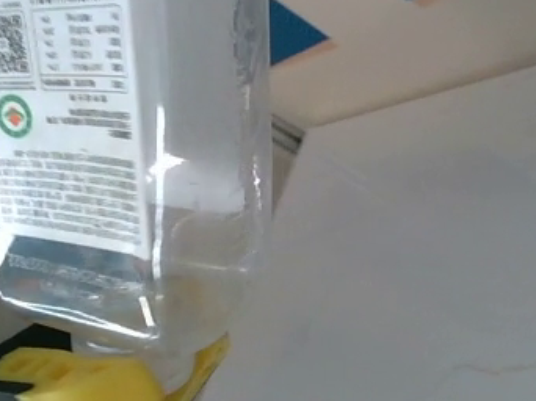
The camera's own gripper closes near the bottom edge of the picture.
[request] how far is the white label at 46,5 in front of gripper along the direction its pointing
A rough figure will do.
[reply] The forward distance from the fingertips along the tool axis to the white label at 46,5 is 4 in.
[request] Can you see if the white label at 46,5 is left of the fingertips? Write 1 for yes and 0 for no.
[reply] 1
